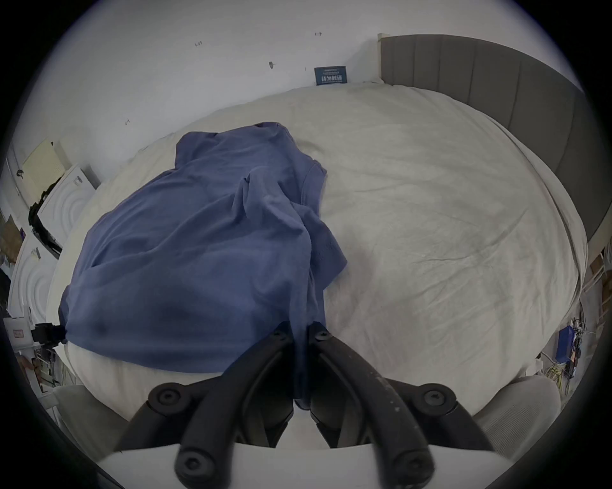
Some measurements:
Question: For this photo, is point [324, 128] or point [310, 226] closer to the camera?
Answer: Point [310, 226]

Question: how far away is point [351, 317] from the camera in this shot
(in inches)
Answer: 4.5 inches

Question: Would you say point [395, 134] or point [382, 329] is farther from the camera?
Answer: Point [395, 134]

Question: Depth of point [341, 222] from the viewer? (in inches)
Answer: 6.2 inches

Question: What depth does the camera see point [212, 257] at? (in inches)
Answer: 5.9 inches

